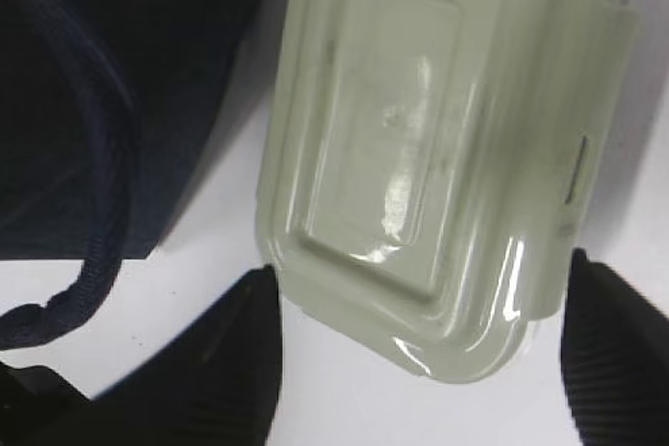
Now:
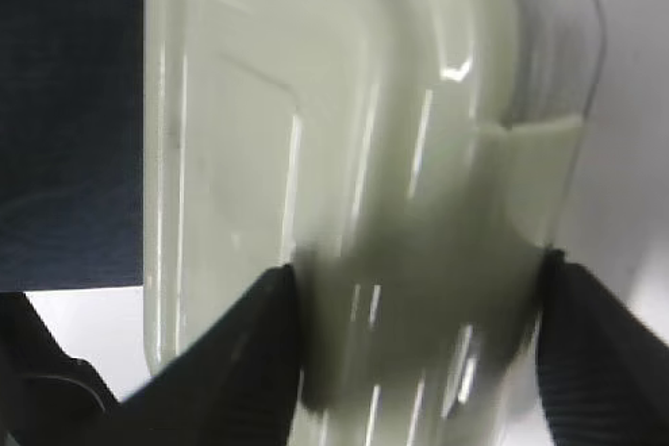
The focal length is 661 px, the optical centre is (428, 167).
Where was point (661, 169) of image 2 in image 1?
[643, 70]
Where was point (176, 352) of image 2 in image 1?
[298, 226]
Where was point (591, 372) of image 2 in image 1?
on the gripper
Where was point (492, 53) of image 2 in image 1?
out of view
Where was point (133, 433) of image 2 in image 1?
on the gripper
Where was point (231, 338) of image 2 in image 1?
on the gripper
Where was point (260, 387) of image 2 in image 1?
on the gripper
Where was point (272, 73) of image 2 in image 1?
out of view
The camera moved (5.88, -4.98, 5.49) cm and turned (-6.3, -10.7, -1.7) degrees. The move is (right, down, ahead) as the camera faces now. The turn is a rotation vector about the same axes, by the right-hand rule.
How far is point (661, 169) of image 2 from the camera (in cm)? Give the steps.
Match in image 1: (643, 70)
Lens distortion: small
Corrected for the turn = (643, 70) rotated by (6.3, 10.7, 1.7) degrees = (802, -9)
Parallax in y = -9 - 169 = -178 px
Pixels from centre = -9 - 167 = -176 px
Depth = (focal length * move down - pixels from centre * move ahead) / parallax = (661 * (-4.98) - (-176) * 5.49) / (-178) = (-3291.78 - (-966.24)) / (-178) = -2325.54 / (-178) = 13.1 cm
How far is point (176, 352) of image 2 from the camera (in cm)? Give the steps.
Match in image 1: (298, 226)
Lens distortion: small
Corrected for the turn = (298, 226) rotated by (6.3, 10.7, 1.7) degrees = (423, 151)
Parallax in x = 423 - 176 = 247 px
Pixels from centre = 423 - 428 = -5 px
Depth = (focal length * move right - pixels from centre * move ahead) / parallax = (661 * 5.88 - (-5) * 5.49) / 247 = (3886.68 - (-27.45)) / 247 = 3914.13 / 247 = 15.8 cm
